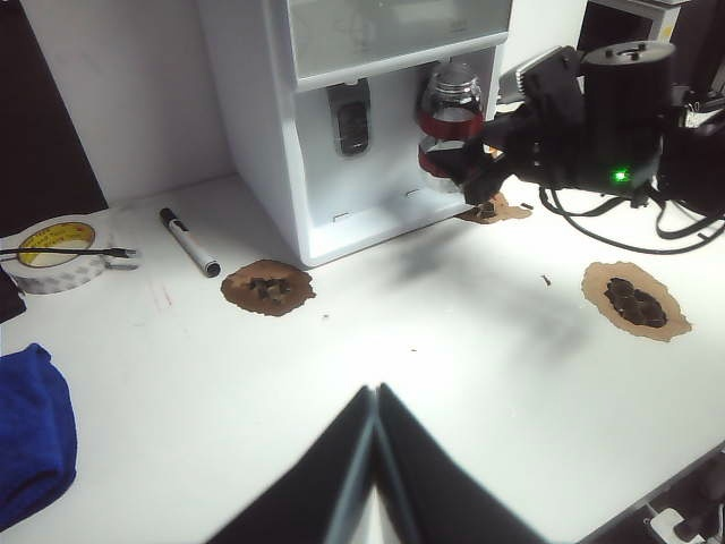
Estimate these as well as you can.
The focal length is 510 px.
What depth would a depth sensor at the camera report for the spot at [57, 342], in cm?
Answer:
52.9 cm
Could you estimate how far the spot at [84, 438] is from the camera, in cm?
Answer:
44.5 cm
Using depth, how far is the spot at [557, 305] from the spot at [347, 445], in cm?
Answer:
49.9 cm
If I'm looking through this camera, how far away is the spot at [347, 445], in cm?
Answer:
7.5 cm
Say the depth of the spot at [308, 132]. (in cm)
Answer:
52.2 cm
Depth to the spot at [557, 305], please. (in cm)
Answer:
53.4 cm
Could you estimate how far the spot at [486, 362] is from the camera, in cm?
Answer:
48.4 cm
